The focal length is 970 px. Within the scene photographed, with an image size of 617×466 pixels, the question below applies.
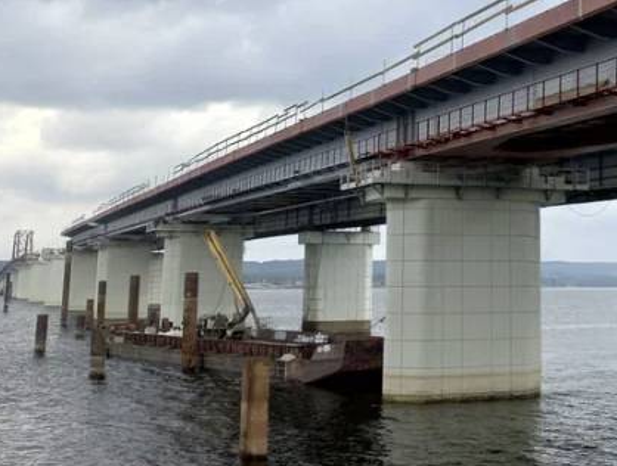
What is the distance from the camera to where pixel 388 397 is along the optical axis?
41.5m

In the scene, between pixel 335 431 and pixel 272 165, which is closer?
pixel 335 431

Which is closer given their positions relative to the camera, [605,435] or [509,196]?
[605,435]

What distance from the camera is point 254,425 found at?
32.0 meters

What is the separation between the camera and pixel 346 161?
51501 mm

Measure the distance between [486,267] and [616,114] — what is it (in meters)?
15.7

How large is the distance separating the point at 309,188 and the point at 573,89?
3113cm

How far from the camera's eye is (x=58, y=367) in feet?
224

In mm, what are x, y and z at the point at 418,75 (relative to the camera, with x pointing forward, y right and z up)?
(38930, 4451, 6391)

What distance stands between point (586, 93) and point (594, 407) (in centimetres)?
2032

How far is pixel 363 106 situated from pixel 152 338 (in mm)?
32872

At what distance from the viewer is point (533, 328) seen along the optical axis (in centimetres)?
4253

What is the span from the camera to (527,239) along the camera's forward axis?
139 feet

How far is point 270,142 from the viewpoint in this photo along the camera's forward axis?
2337 inches

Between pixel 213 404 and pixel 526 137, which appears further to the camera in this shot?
pixel 213 404

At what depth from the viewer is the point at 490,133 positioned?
32.5 meters

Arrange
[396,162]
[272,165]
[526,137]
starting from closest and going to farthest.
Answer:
[526,137]
[396,162]
[272,165]

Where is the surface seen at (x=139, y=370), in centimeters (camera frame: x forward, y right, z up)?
(6461, -1021, -836)

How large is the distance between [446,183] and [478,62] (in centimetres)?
825

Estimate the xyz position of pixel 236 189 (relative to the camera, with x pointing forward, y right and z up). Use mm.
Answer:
(72247, -5029, 3283)

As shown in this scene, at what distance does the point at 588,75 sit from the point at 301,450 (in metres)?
15.7

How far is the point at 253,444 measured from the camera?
3197 centimetres

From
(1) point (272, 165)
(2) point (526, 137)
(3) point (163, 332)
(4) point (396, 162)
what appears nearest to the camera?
(2) point (526, 137)
